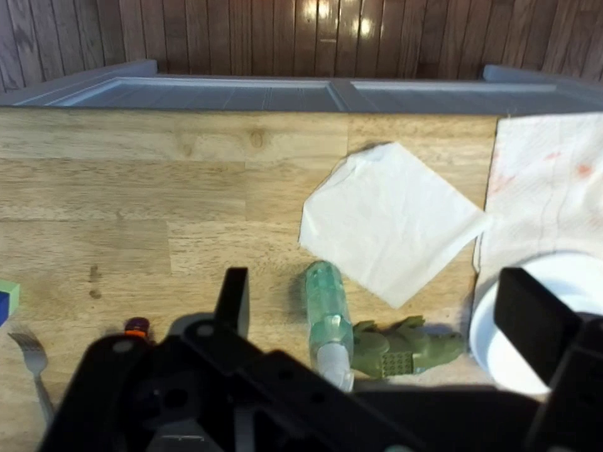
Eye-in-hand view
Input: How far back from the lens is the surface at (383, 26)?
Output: Maybe 1274 millimetres.
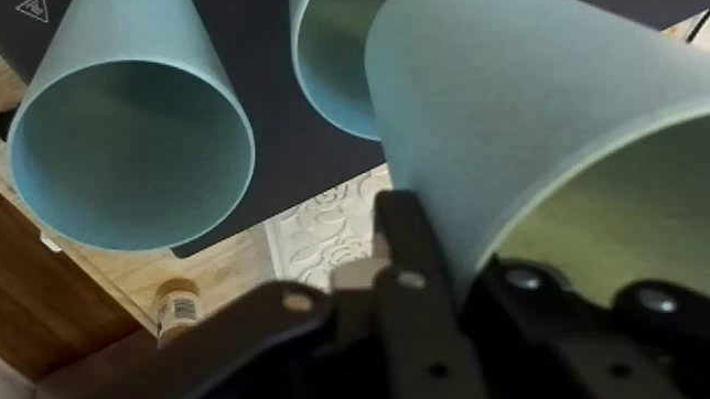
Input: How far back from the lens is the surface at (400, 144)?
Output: Maybe 184 millimetres.
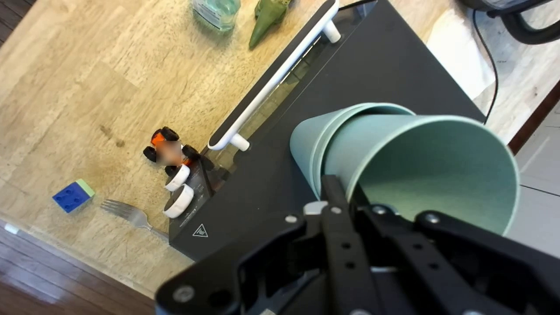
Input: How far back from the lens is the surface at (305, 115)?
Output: Maybe 347 millimetres.
